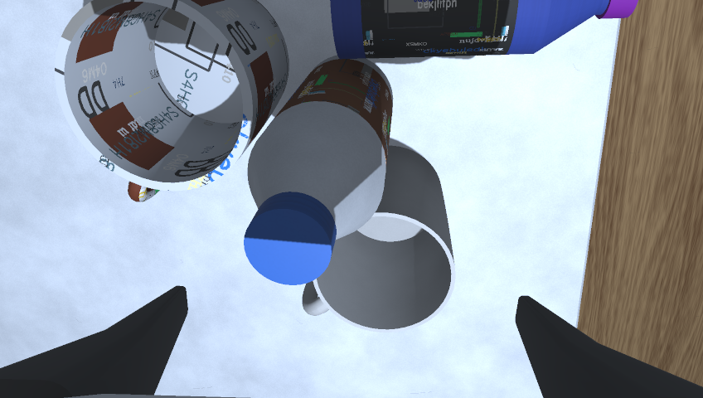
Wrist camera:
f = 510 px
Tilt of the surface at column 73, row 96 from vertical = 0 deg
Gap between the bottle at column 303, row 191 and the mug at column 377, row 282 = 0.5 centimeters
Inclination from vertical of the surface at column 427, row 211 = 0 deg
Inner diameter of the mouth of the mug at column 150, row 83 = 8.9 centimeters
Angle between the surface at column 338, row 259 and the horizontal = 89 deg
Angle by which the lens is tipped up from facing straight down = 27 deg
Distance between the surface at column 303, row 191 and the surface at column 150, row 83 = 19.6 centimeters
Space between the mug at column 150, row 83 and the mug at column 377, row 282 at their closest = 5.9 centimeters
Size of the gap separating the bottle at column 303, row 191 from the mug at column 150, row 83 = 0.8 centimeters
